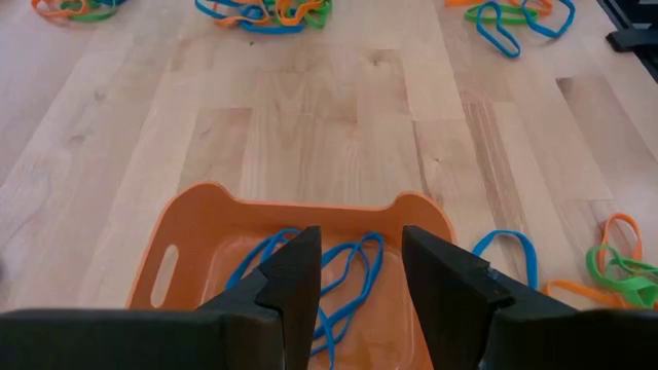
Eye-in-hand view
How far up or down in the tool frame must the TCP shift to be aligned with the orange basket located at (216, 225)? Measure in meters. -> 0.039 down
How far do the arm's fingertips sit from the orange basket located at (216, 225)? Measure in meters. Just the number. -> 0.132
